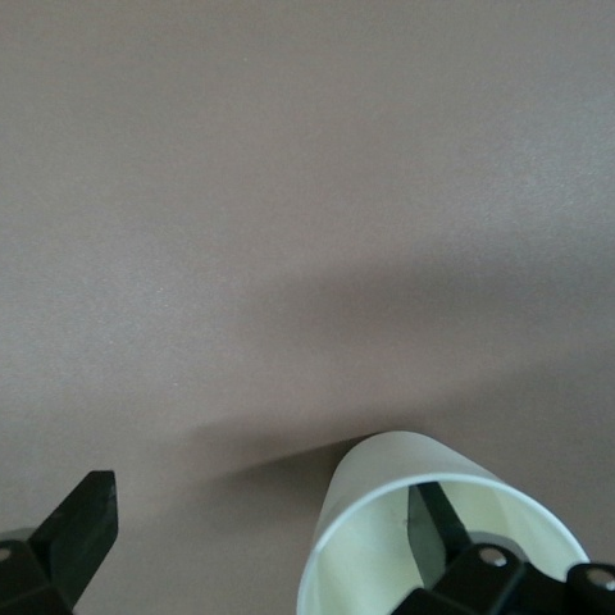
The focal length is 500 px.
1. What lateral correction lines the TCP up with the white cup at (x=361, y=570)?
right: 3.6 centimeters
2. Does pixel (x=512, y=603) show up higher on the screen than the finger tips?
no
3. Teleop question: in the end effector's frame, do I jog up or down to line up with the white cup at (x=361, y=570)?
down
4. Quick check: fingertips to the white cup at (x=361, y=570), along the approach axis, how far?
2.2 centimeters
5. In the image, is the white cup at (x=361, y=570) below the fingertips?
yes
